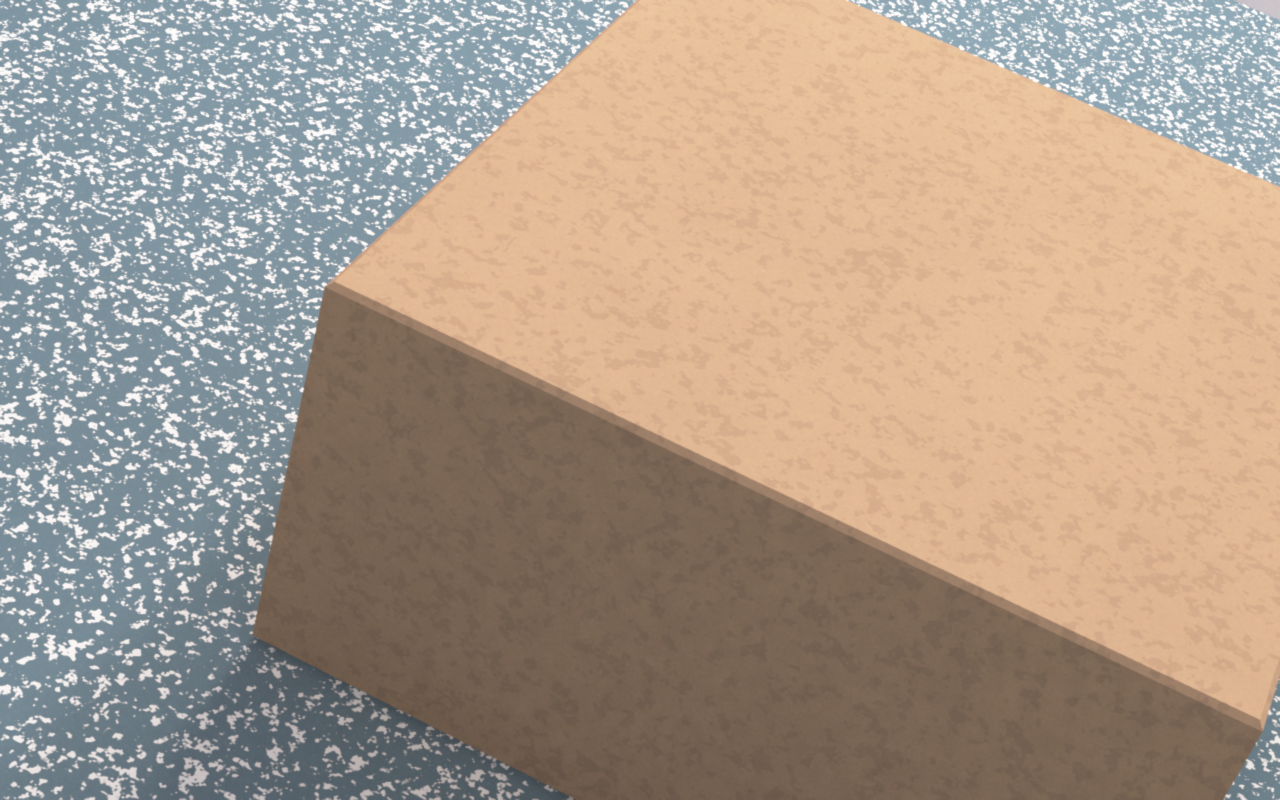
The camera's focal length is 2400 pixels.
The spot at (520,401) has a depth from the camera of 29.2 cm.
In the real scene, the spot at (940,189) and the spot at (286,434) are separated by 10.6 cm, point to point.
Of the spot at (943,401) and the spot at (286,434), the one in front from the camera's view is the spot at (943,401).
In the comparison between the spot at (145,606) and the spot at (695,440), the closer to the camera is the spot at (695,440).
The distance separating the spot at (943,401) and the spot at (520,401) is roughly 5.6 cm.
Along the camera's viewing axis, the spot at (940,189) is 35.0 cm out.
